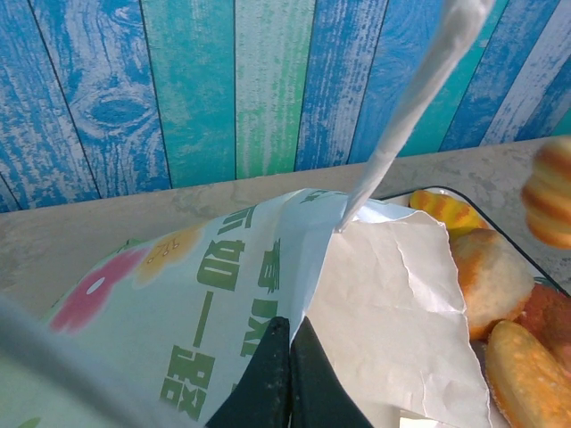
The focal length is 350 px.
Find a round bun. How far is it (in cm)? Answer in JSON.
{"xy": [496, 283], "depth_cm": 34.2}
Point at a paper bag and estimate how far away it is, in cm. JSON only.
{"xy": [379, 283], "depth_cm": 15.9}
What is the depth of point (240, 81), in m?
0.433
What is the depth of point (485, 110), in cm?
60.8
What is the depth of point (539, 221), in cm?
23.1
